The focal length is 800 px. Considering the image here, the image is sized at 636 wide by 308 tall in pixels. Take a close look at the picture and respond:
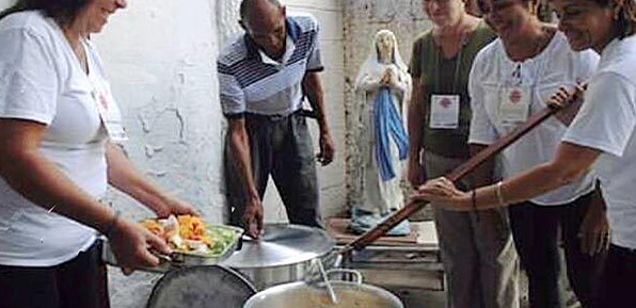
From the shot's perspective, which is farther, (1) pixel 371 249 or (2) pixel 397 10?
(2) pixel 397 10

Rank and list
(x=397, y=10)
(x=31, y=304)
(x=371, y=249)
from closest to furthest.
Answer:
1. (x=31, y=304)
2. (x=371, y=249)
3. (x=397, y=10)

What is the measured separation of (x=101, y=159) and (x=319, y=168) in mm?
2840

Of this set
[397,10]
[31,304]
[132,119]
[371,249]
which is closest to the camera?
[31,304]

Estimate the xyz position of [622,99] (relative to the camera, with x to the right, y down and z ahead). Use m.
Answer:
(0.56, -0.10, 1.49)

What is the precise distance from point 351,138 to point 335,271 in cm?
280

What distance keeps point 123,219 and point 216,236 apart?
500 mm

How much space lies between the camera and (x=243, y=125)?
2.78 meters

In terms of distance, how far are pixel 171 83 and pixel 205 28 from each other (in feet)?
0.91

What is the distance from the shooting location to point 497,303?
8.61 ft

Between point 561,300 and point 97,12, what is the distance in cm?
164

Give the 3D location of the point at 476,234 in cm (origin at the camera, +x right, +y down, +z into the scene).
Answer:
(51, 26, 259)

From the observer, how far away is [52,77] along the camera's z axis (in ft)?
4.16

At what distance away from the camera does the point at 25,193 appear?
1244 mm

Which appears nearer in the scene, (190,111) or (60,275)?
(60,275)

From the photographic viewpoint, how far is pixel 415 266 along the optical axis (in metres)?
3.32

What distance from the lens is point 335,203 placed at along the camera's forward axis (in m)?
4.53

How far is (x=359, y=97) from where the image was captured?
4076 millimetres

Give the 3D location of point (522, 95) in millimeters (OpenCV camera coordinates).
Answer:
(562, -161, 2208)

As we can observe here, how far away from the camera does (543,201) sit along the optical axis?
2.18 meters

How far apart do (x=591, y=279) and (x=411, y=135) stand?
2.81ft

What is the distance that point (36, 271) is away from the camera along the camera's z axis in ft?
4.43

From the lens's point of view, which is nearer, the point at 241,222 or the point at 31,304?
the point at 31,304
